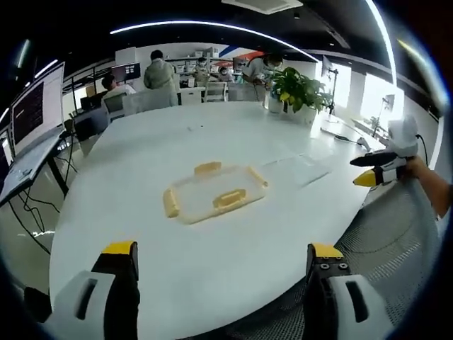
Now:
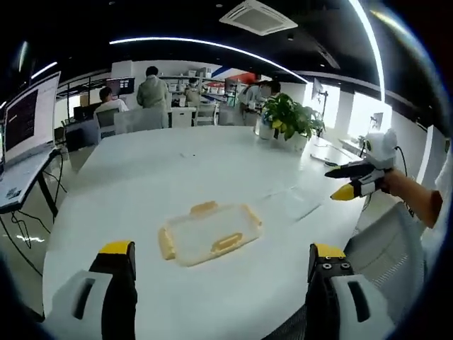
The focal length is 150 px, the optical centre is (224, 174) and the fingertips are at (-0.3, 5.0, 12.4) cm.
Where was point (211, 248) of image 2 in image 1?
[214, 204]
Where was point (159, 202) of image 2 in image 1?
[166, 167]
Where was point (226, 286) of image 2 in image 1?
[228, 244]
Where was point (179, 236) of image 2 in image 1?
[182, 197]
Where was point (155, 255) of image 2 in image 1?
[159, 215]
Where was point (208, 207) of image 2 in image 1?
[212, 168]
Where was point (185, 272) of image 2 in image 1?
[186, 229]
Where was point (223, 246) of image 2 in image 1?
[226, 202]
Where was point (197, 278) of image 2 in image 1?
[199, 234]
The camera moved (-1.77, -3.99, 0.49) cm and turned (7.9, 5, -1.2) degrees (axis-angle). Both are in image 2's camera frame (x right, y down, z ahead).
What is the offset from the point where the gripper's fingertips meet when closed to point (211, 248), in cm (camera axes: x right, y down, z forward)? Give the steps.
Match in image 1: (214, 204)
Lens distortion: too large to triangulate
Depth by eye ~ 22.1 cm
Right of the camera ~ -2.1 cm
Down from the camera ~ 12.0 cm
Offset = (right, down, depth) - fingertips = (-2.1, 12.0, 22.1) - (-0.3, 5.0, 12.4) = (-1.8, 7.0, 9.7) cm
Is that point where the fingertips would close? no
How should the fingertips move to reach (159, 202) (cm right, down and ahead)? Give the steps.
Match in image 1: (166, 167)
Lens distortion: too large to triangulate
Depth by eye ~ 33.3 cm
Right of the camera ~ -15.7 cm
Down from the camera ~ 6.6 cm
Offset = (right, down, depth) - fingertips = (-15.7, 6.6, 33.3) - (-0.3, 5.0, 12.4) = (-15.4, 1.6, 20.9) cm
Is that point where the fingertips would close? no
